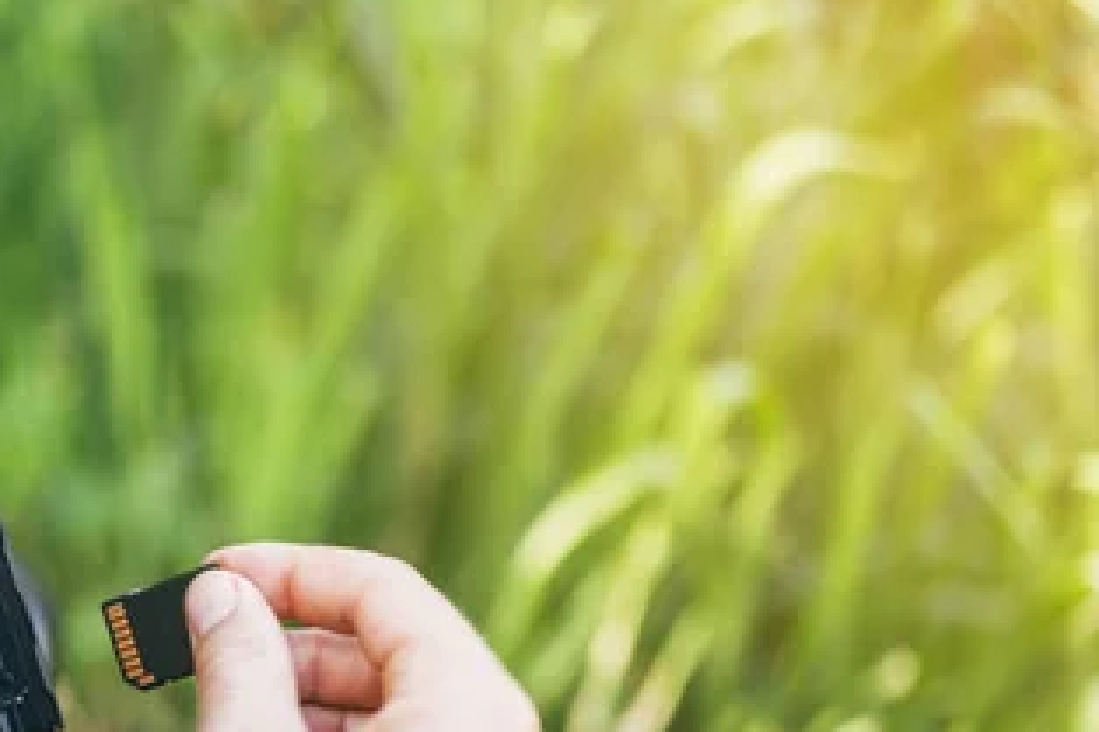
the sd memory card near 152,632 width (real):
1 inch
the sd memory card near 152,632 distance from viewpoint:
30 inches
